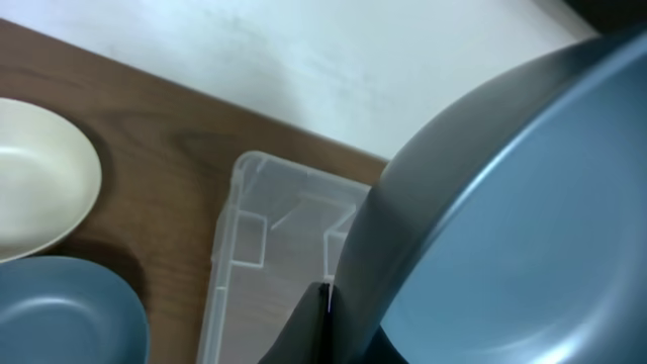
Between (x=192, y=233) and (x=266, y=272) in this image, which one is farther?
(x=266, y=272)

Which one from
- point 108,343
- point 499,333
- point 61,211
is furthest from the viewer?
point 61,211

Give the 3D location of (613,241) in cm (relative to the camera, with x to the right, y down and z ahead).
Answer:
(12.5, 2.6, 14.2)

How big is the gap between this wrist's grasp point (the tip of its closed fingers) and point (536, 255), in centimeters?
9.9

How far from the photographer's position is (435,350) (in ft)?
0.457

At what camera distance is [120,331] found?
32.9 centimetres

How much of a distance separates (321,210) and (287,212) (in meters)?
0.049

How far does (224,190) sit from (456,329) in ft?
1.309

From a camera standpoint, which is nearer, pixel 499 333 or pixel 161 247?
pixel 499 333

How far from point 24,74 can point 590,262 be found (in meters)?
0.581

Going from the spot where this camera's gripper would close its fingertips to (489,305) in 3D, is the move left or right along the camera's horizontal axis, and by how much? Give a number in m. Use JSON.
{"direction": "right", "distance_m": 0.072}

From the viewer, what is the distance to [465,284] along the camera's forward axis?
132mm

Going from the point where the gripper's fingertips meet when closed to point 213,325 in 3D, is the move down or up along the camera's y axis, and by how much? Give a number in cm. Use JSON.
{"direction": "down", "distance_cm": 8.6}

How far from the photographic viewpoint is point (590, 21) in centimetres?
43.6

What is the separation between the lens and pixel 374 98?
0.548m

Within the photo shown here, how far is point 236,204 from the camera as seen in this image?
333 mm

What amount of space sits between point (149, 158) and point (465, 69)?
47.5 cm

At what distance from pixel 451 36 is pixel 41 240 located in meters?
0.548

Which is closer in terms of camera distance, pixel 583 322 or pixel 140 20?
pixel 583 322

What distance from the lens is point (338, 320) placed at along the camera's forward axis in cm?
7.5

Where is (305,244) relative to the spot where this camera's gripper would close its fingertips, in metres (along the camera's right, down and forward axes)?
(-0.030, 0.061, 0.408)

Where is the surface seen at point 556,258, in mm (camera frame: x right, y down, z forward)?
(100, 33, 140)

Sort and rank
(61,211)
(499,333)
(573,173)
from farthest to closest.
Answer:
(61,211), (499,333), (573,173)

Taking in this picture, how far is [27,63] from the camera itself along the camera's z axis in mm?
411

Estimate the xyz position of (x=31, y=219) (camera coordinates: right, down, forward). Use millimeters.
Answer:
(-311, 39, 343)

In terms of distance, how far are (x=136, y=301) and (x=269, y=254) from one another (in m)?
0.190

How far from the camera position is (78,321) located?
1.071ft
